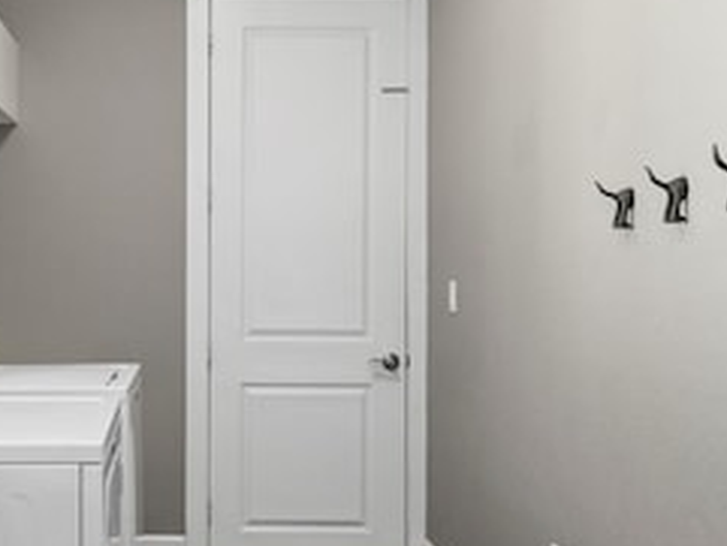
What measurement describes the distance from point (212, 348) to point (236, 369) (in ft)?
0.42

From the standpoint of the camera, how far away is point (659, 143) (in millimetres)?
2205

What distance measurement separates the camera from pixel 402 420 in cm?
420

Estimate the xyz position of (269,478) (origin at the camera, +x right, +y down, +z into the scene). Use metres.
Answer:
(-0.38, 0.82, 4.12)

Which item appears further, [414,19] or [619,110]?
[414,19]

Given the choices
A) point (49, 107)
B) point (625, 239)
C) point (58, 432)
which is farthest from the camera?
point (49, 107)

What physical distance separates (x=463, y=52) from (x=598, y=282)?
4.87ft

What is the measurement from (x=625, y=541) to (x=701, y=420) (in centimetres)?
44

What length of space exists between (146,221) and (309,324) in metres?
0.77

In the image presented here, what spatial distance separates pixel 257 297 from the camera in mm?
4120

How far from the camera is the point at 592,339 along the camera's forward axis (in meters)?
2.52

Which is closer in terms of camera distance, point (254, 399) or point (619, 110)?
point (619, 110)

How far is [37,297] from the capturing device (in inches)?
156

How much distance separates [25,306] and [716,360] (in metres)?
2.77

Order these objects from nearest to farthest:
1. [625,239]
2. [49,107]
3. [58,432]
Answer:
[58,432]
[625,239]
[49,107]

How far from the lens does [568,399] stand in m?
2.68

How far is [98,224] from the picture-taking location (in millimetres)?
4010

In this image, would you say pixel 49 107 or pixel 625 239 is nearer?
pixel 625 239

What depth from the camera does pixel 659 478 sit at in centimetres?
217

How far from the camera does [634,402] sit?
2.29m

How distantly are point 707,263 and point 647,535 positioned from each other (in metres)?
0.59

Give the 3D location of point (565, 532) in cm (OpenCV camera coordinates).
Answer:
(49, 65, 268)

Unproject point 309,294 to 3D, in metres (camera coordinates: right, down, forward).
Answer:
(-0.23, 0.09, 4.15)
